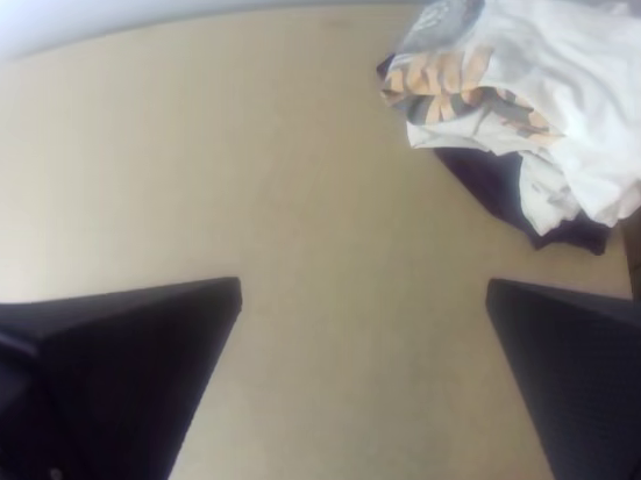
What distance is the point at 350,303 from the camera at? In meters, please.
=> about 0.356 meters
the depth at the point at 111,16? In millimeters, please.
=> about 622 millimeters
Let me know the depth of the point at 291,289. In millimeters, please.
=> about 368 millimeters
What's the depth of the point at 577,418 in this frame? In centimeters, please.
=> about 6.3 centimeters
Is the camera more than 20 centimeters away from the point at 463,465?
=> yes
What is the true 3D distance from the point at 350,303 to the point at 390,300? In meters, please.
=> about 0.035 meters
